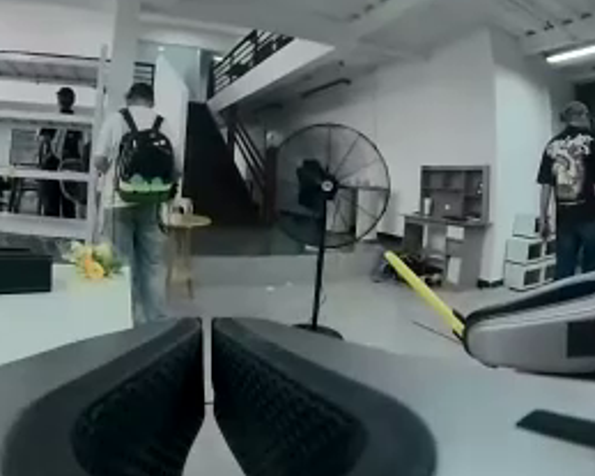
hey which is further back, point 58,228 or point 449,263
point 449,263

Point 398,47 is how far from the camera (m)?
about 3.87 meters

Camera-wise, point 412,235 or point 483,10, which is closer?
point 483,10

So how far away from us is point 373,295 in this picture (m)?
about 3.57 meters

Please determine how far apart point 483,10 and point 373,295 are. Answer in m.
about 3.13 meters

Can you tell how far point 44,327 is from the camera (m)?
about 0.56 meters

